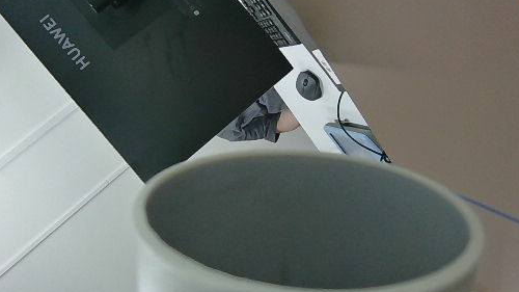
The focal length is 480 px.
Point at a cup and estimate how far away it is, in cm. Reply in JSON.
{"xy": [272, 253], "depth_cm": 15.5}
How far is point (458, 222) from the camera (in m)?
0.132
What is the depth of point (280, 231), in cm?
15.5
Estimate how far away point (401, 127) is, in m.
0.737
